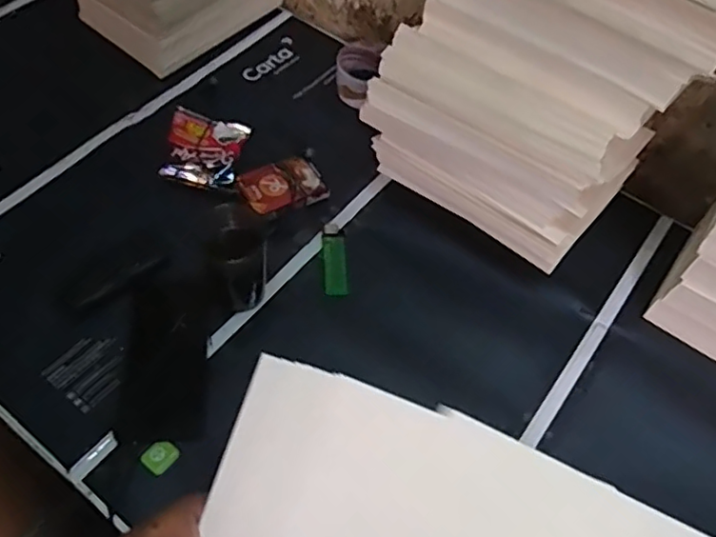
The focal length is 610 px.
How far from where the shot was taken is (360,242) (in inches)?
25.91

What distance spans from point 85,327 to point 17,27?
0.508m

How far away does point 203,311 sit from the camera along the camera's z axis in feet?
1.957

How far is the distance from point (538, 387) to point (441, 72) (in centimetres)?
30.7

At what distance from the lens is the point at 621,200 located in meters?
0.717

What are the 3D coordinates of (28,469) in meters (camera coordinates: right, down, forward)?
(-0.505, 0.308, 0.937)

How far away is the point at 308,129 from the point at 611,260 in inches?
15.31

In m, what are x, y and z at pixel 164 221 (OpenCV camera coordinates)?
(-0.210, -0.051, 0.663)

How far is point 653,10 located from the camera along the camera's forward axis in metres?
0.464

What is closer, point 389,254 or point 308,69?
point 389,254

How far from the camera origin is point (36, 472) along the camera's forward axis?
946mm

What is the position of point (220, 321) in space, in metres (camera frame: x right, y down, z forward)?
(-0.134, 0.052, 0.598)

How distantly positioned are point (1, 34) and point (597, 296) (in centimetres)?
84.2

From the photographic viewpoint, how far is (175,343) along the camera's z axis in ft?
1.902

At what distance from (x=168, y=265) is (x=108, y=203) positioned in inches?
5.46

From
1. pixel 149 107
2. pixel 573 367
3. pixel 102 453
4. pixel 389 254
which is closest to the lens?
pixel 102 453

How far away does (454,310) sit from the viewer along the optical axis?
24.53 inches

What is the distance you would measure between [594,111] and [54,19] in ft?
2.466

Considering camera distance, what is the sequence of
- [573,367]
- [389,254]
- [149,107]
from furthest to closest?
1. [149,107]
2. [389,254]
3. [573,367]

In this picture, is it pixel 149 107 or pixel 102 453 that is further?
pixel 149 107

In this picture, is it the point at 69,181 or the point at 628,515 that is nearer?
the point at 628,515

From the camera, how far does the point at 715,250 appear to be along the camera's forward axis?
1.694 ft

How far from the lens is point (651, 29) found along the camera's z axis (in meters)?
0.468
